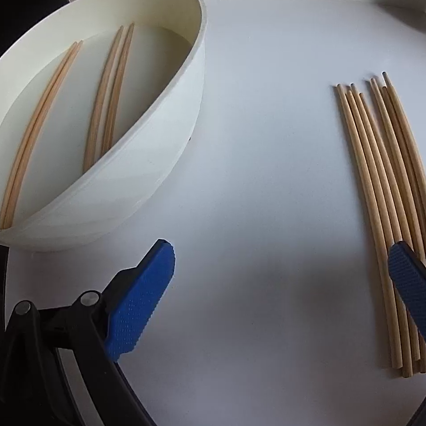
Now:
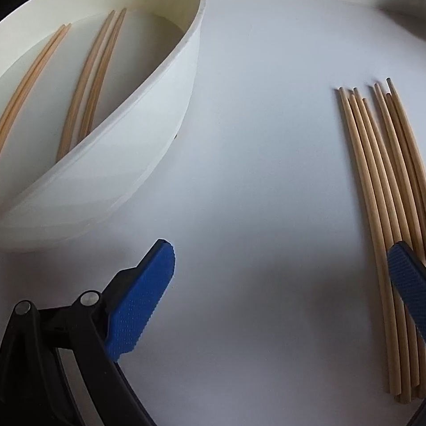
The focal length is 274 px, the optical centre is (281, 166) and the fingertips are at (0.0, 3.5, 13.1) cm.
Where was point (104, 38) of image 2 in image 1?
[116, 53]
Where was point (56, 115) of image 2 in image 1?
[78, 128]
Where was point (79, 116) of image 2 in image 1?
[100, 128]
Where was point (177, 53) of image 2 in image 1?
[186, 68]
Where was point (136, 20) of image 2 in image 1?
[144, 35]
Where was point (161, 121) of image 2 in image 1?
[175, 127]
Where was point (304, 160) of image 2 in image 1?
[306, 157]
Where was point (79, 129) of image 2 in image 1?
[101, 141]
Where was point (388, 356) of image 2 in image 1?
[389, 336]
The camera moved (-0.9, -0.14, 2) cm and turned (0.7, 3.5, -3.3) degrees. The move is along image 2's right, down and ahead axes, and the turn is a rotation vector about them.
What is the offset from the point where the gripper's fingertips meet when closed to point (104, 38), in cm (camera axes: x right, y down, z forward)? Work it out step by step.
Match in image 1: (116, 53)
Lens distortion: too large to triangulate
Depth ≈ 19.8 cm
Right of the camera ≈ -16.8 cm
Down from the camera ≈ -12.1 cm
From the fingertips = (right, down, depth) − fingertips = (-16.8, -12.1, 19.8) − (0.0, 3.5, 13.1) = (-16.8, -15.6, 6.7) cm
Between the fingers? no
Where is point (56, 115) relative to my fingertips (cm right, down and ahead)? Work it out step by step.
Match in image 1: (78, 128)
Lens distortion: too large to triangulate
Depth ≈ 15.1 cm
Right of the camera ≈ -17.0 cm
Down from the camera ≈ -3.8 cm
From the fingertips = (right, down, depth) − fingertips = (-17.0, -3.8, 15.1) − (0.0, 3.5, 13.1) = (-17.0, -7.3, 2.0) cm
Between the fingers? no
